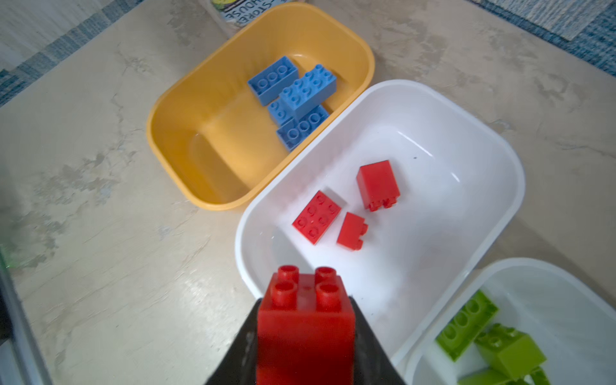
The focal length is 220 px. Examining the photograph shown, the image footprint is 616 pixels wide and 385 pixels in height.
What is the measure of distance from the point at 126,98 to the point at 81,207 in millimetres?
163

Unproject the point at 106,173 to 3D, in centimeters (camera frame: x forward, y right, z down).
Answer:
(30.2, -27.5, -2.1)

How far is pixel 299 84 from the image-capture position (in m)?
0.250

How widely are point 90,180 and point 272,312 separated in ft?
1.221

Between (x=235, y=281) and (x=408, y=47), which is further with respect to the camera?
(x=408, y=47)

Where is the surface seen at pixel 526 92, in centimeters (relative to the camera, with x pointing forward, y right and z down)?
(27.6, 28.3, -11.5)

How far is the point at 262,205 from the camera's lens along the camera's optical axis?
0.206 m

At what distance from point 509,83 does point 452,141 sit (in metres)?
0.146

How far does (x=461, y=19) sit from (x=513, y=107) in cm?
15.0

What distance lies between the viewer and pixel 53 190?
0.303 metres

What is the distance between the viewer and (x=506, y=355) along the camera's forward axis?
17.8 cm

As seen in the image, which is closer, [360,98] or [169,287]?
[360,98]

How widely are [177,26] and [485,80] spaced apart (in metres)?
0.483

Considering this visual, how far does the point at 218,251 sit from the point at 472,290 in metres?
0.246

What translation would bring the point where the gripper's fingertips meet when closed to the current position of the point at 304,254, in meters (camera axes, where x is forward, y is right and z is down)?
(0.150, 0.001, 0.018)

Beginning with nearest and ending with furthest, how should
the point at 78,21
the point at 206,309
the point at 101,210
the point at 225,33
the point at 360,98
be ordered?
the point at 360,98
the point at 206,309
the point at 101,210
the point at 225,33
the point at 78,21

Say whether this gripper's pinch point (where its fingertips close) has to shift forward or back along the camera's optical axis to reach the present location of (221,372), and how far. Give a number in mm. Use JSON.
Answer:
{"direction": "back", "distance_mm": 36}

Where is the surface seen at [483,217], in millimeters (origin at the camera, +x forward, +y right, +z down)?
(197, 162, 24)

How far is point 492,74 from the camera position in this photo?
28.7 cm

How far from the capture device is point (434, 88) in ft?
0.948

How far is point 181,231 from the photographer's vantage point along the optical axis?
0.267m

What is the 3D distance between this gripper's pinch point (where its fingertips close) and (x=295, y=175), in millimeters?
140

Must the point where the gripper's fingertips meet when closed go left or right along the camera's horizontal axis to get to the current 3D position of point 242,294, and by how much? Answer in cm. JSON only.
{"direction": "left", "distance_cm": 6.8}

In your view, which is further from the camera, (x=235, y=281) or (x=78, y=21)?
(x=78, y=21)

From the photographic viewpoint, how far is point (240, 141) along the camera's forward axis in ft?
0.956

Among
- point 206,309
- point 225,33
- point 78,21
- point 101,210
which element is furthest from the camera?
point 78,21

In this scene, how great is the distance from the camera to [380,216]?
0.247 meters
